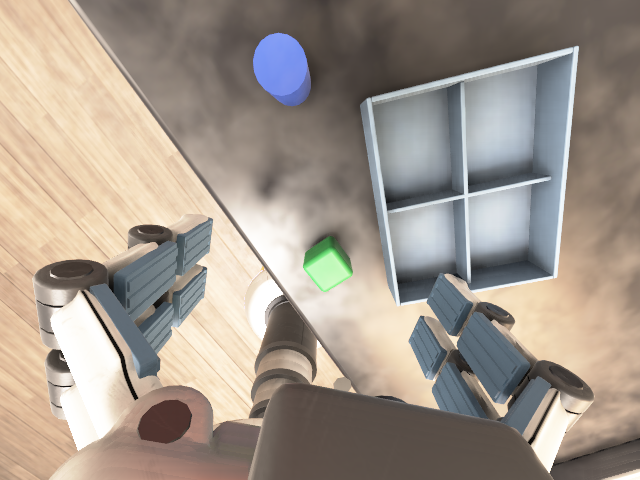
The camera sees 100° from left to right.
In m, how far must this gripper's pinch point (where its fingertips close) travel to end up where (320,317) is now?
0.117

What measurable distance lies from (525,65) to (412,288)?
16.4cm

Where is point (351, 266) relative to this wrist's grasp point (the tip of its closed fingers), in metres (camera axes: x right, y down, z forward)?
(0.025, -0.004, 0.065)

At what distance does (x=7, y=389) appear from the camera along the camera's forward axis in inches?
62.43

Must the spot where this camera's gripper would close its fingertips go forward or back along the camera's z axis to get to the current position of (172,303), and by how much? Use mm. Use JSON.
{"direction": "back", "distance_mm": 28}

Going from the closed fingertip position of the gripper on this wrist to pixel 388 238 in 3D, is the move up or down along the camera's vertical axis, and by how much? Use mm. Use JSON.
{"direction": "up", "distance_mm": 25}

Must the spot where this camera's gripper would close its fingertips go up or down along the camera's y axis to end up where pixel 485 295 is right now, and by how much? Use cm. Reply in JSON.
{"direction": "down", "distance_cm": 2.6}

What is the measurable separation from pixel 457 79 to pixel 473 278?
146 mm

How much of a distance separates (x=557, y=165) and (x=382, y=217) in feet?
0.385

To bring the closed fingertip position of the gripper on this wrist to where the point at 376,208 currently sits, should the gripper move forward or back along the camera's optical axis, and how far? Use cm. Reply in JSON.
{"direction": "forward", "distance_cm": 6.6}

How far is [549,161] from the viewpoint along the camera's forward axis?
18.3 centimetres

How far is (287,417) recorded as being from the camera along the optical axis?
0.027 metres

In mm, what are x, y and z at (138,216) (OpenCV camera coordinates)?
(-809, -105, 1202)

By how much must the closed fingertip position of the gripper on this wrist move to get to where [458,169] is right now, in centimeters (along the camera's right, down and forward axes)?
(9.8, -7.4, 4.2)

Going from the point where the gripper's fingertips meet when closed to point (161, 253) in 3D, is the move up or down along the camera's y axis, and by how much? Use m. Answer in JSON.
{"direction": "up", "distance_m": 0.020}

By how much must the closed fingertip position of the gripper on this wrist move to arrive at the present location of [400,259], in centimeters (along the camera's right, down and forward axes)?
(6.8, -0.8, 8.0)

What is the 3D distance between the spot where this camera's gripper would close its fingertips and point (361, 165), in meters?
0.104

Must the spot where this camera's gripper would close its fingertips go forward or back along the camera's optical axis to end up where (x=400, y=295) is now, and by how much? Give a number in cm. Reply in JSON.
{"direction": "forward", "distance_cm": 7.2}

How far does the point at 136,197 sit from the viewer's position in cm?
117.2

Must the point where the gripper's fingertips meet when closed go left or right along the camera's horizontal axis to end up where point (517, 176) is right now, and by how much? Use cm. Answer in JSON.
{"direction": "right", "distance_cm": 14.6}
